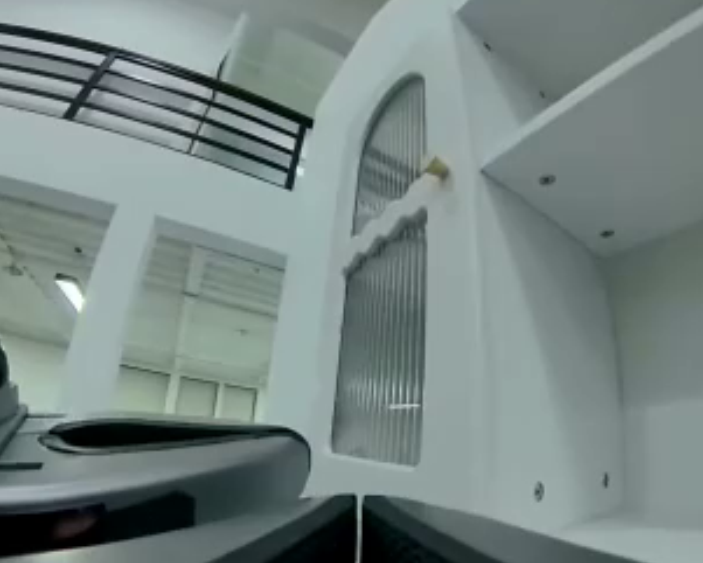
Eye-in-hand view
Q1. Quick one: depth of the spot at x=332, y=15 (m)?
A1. 3.18

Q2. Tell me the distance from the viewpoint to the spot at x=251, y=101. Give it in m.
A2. 2.57

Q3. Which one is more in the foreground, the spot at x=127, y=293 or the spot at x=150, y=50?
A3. spot at x=127, y=293

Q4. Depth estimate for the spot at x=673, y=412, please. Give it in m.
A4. 0.27

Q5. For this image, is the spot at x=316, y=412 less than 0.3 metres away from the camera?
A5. no

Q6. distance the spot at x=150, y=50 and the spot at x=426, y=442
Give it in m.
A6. 3.42

